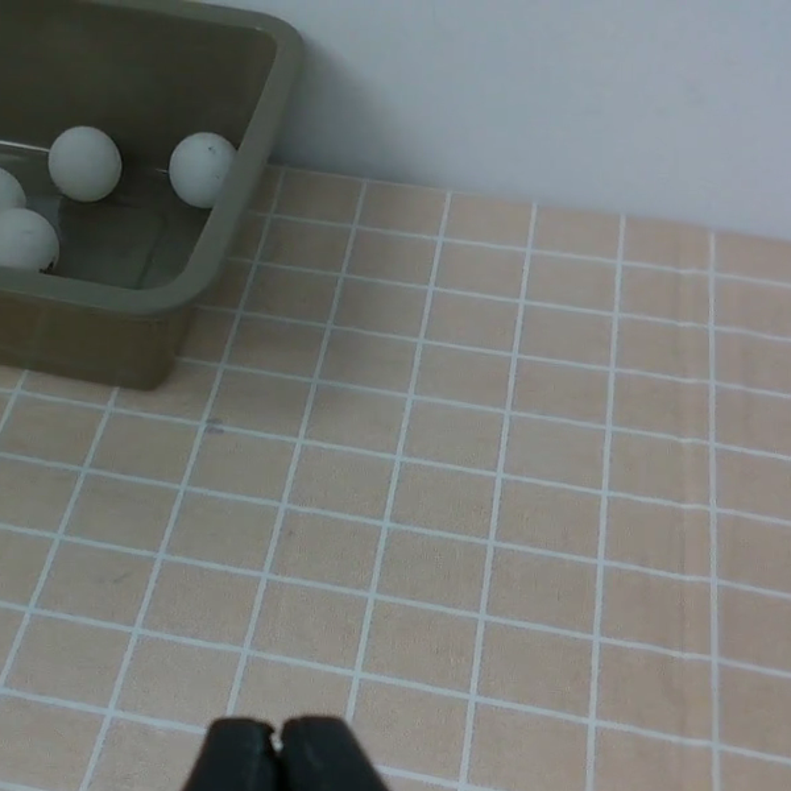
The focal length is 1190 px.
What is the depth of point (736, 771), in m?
0.47
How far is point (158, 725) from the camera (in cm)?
48.2
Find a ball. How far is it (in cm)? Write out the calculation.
Pixel: (86, 162)
Edges: (85, 127), (85, 201)
Span in pixels = 201 − 127 = 74 px
Real span ≈ 3.9 cm
Distance = focal length × real span / span in pixels = 1190 × 3.9 / 74 = 62.7 cm
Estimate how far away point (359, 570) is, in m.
0.53
